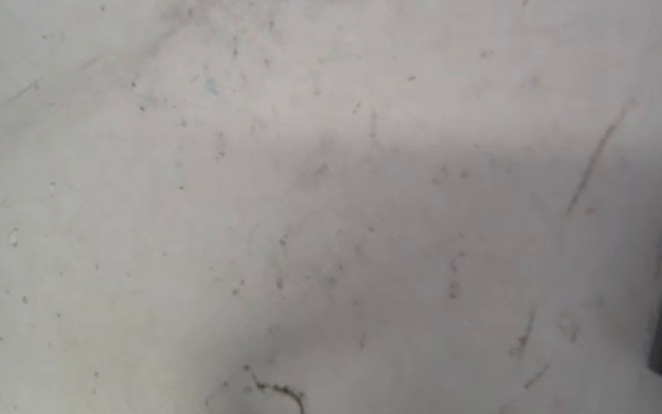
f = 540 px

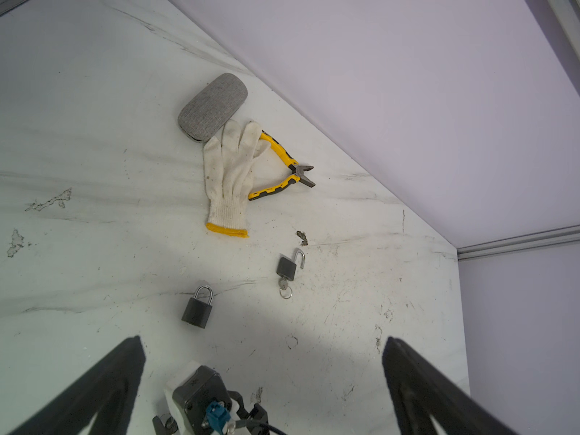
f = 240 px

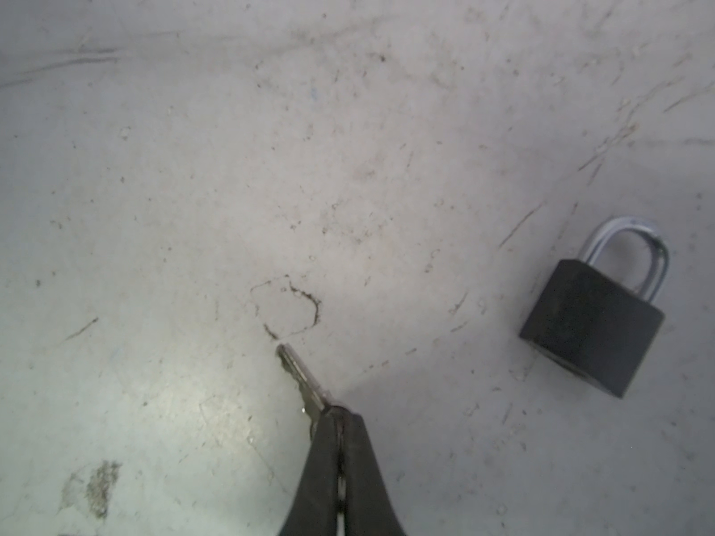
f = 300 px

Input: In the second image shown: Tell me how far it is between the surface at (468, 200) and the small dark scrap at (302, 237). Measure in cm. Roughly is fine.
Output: Approximately 51 centimetres
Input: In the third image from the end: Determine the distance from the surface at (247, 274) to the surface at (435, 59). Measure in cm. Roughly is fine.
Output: Approximately 6 centimetres
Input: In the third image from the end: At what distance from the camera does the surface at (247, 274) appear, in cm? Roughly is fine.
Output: Approximately 12 centimetres
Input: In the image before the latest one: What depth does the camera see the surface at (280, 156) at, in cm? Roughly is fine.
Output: Approximately 49 centimetres
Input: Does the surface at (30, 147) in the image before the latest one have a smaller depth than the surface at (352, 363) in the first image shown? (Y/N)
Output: N
